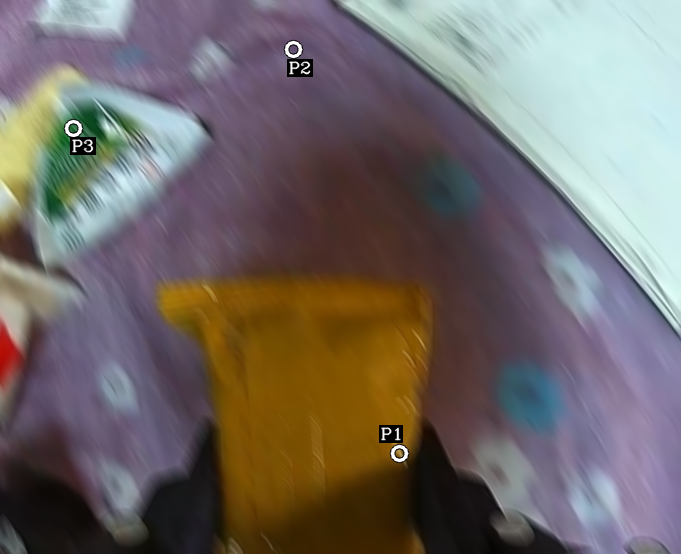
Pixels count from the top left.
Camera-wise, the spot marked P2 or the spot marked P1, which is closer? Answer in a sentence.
Of the spot marked P2 and the spot marked P1, the one in front from the camera's view is the spot marked P1.
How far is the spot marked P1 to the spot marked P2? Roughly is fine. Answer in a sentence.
The spot marked P2 lies at a distance from the spot marked P1 of about 16 centimetres.
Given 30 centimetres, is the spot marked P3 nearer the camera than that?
Yes
